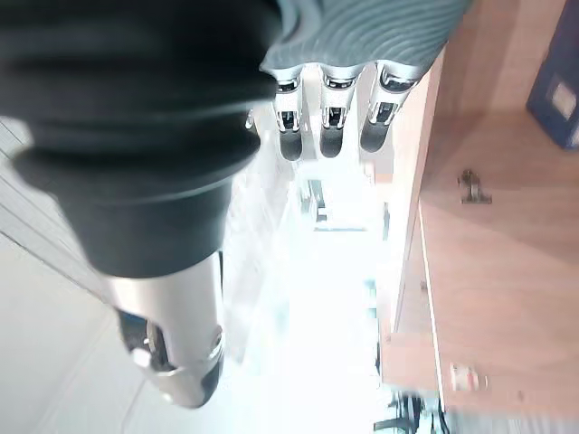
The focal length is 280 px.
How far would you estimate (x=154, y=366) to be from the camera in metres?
0.084

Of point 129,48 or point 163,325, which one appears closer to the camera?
point 129,48

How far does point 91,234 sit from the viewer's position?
0.212 ft

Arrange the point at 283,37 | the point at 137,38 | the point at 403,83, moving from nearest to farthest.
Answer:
1. the point at 137,38
2. the point at 283,37
3. the point at 403,83

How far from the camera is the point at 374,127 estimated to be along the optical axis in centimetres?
15.8

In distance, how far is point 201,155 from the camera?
61mm

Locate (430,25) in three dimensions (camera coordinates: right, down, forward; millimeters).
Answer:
(39, -52, 72)

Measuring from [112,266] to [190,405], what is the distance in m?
0.057

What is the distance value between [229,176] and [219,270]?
0.031 m

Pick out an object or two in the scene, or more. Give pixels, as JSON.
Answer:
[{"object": "blue folder", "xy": [555, 95]}]

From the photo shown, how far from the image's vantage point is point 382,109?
0.472 ft

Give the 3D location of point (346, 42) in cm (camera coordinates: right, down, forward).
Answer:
(1.9, -4.9, 7.5)

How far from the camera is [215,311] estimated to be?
8.7 centimetres

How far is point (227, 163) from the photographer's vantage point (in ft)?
0.212

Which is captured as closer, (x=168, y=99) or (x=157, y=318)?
(x=168, y=99)

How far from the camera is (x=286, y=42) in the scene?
2.79 inches

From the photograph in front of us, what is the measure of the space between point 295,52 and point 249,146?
0.032m

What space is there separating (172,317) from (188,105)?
0.174 ft
